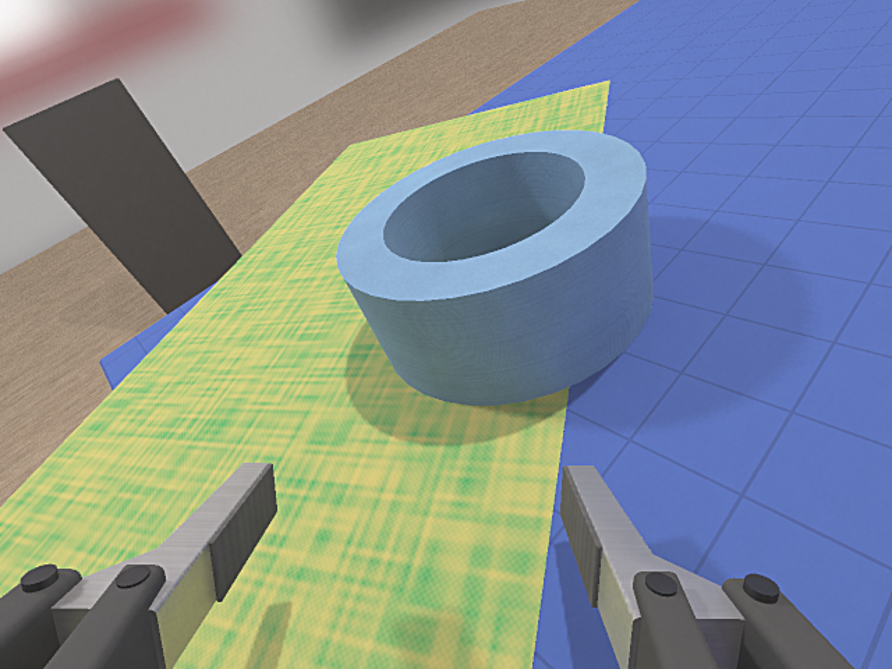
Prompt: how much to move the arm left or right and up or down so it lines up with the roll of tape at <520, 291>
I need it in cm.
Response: Just 2.7 cm right and 4.4 cm up.

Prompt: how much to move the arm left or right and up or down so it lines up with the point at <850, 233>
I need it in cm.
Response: Just 15.0 cm right and 5.9 cm up.

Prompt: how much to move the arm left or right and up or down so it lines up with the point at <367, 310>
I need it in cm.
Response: Just 2.1 cm left and 3.4 cm up.

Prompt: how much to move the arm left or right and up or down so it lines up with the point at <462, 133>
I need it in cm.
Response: Just 1.2 cm right and 13.1 cm up.

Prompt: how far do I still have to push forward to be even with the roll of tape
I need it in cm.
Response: Approx. 2.9 cm.

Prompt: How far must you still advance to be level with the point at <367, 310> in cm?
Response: 5.6 cm forward.

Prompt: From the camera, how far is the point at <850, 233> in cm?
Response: The depth is 17.2 cm.

